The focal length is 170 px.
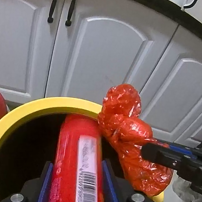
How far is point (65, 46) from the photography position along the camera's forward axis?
576mm

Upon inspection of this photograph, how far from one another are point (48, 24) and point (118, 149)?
0.505 m

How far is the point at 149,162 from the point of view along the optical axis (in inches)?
6.24

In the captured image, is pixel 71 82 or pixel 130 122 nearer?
pixel 130 122

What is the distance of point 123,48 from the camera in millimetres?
587

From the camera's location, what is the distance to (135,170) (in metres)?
0.161

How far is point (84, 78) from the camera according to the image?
669 millimetres

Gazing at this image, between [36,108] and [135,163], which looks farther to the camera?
[36,108]

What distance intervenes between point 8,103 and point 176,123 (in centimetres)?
86.5

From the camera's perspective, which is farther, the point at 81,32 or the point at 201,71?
the point at 201,71

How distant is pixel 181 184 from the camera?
0.796 metres

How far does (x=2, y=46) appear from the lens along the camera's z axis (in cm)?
55.3

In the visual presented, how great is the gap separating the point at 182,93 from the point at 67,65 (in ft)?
1.666

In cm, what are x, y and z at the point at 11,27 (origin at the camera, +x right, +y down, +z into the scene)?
(-30.6, -28.0, 50.9)

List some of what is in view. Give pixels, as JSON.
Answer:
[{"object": "red bottle", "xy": [75, 185]}]

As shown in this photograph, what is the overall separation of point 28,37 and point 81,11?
8.27 inches

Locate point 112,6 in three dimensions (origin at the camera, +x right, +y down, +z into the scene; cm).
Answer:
(4.8, -30.5, 49.0)

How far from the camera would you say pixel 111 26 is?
0.534 m
